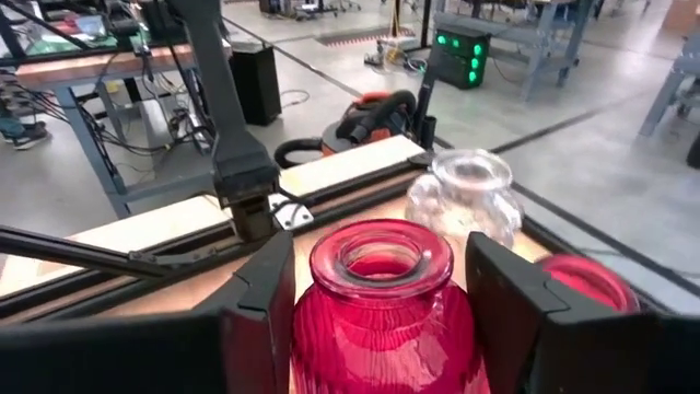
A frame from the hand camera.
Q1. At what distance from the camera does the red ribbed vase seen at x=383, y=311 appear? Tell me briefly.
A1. About 7.7 cm from the camera.

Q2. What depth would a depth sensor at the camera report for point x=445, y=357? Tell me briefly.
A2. 7.8 cm from the camera.

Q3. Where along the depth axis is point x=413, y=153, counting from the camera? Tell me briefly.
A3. Its depth is about 73.5 cm.

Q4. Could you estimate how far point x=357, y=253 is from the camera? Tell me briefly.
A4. Somewhere near 9.4 cm.

